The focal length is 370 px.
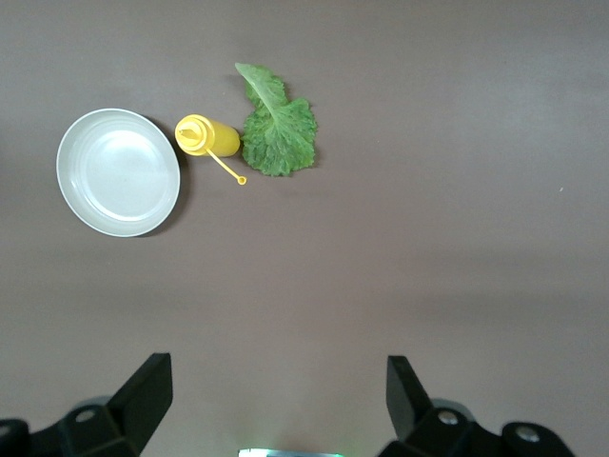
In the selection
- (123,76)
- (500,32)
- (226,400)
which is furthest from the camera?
(226,400)

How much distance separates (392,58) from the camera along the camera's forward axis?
53.5 centimetres

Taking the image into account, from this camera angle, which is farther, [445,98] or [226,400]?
[226,400]

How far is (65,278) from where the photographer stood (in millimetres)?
637

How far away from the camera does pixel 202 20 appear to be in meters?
0.540

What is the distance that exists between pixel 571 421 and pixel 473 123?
0.537 m

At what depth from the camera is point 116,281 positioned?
24.88 inches

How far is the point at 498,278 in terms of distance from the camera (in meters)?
0.589

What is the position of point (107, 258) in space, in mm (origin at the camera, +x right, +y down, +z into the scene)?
(-341, 49, 624)

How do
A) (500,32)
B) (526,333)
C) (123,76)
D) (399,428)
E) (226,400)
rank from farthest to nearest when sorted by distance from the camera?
1. (226,400)
2. (526,333)
3. (123,76)
4. (500,32)
5. (399,428)

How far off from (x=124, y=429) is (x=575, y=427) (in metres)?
0.786

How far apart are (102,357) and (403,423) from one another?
69.6cm

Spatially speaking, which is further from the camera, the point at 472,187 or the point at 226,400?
the point at 226,400

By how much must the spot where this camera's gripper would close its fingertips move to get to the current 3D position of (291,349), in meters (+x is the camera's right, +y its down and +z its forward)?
(-0.016, 0.148, 0.473)

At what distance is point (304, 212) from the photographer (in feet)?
1.931

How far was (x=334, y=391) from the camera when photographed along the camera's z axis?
2.125 feet

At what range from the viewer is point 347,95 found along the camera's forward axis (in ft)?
1.803

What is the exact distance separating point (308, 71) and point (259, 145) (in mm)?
131

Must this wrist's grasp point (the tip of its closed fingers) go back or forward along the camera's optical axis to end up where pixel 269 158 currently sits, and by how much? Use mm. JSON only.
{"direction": "forward", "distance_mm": 401}

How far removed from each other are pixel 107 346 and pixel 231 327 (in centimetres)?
23.5

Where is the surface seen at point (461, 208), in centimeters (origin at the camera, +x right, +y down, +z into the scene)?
(24.1, -3.4, 57.1)

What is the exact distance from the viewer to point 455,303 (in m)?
0.602

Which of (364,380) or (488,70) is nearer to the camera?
(488,70)

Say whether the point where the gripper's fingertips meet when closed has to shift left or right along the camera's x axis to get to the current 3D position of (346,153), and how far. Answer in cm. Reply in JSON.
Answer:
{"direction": "right", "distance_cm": 7.2}

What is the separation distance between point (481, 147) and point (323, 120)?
0.792 ft

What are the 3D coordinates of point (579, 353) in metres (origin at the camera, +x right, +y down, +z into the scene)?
(0.451, 0.205, 0.605)

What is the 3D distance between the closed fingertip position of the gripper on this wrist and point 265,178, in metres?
0.445
